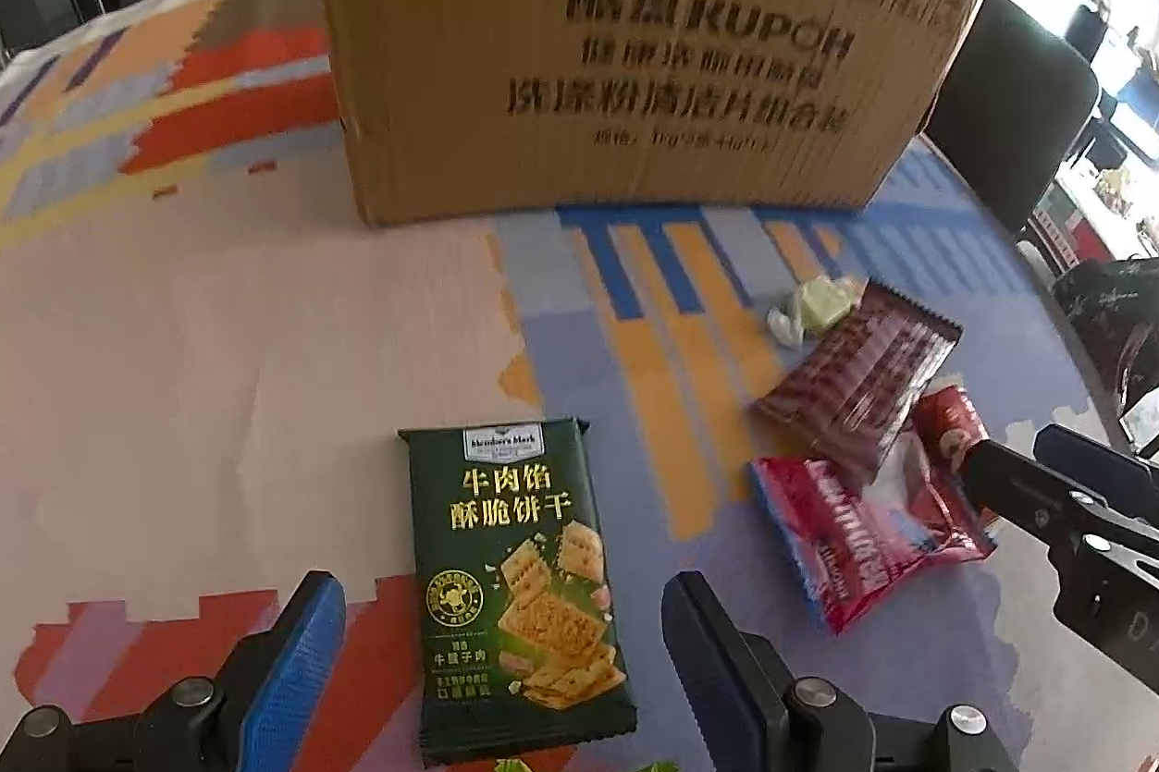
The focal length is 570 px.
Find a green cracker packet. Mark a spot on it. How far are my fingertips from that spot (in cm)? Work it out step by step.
Where the fingertips would meet: at (501, 583), depth ≈ 13.1 cm
Green cracker packet: at (522, 663), depth ≈ 12.7 cm
Ahead = object depth − fingertip depth = 12.7 − 13.1 = -0.4 cm
Right of the fingertips ≈ 0.5 cm
Down from the fingertips ≈ 1.9 cm
Distance = √(ahead² + right² + down²) = √((-0.4)² + 0.5² + 1.9²) = 2.0 cm
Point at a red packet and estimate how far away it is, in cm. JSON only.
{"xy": [851, 396], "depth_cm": 16.1}
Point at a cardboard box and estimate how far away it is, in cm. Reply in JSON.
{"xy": [568, 7], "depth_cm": 12.7}
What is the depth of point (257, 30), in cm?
30.4
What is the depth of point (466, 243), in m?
0.199
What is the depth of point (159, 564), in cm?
14.3
